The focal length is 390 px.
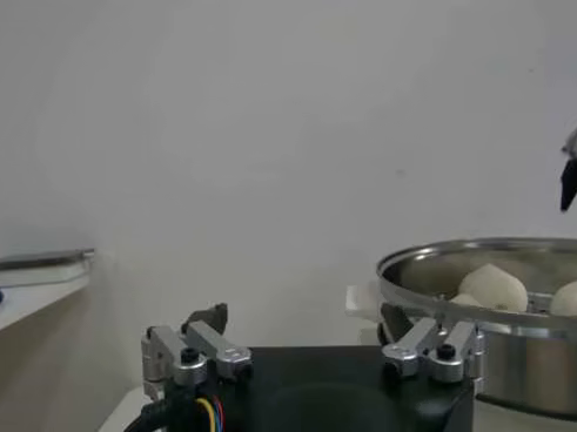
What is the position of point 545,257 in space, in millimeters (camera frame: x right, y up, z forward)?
(328, -53, 495)

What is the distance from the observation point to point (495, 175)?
25.52 inches

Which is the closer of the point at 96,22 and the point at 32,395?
the point at 96,22

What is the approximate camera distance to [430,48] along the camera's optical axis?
2.077 feet

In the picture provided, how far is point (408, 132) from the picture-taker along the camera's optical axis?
0.643m

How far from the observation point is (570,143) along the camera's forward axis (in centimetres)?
46.2

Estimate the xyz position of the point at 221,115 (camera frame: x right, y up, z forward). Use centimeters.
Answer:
(-11.1, 16.6, 64.1)

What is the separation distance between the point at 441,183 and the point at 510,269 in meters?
0.188

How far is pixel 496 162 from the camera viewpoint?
0.647 meters

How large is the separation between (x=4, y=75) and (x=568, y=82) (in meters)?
0.930

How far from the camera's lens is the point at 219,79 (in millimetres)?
637

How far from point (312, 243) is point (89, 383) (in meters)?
0.469

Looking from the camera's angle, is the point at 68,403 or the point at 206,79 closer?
the point at 206,79

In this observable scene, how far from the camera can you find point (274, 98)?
0.640 m

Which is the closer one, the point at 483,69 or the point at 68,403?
the point at 483,69

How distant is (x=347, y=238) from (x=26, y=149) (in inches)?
22.16

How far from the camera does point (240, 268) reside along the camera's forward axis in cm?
66.0

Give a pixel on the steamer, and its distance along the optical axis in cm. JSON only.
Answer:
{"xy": [518, 339], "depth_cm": 26.2}
